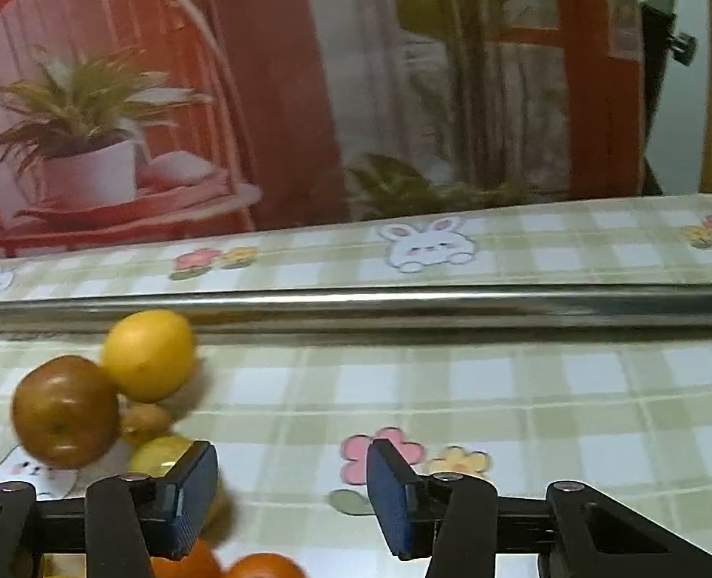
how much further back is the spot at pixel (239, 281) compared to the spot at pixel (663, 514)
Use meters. Around 0.235 metres deeper.
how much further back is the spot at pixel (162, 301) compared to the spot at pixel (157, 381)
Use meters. Around 0.068 metres deeper.
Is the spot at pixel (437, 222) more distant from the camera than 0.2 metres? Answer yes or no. Yes
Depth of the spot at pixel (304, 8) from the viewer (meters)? About 0.581 metres.
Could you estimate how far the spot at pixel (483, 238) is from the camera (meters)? It's about 0.449 metres away.
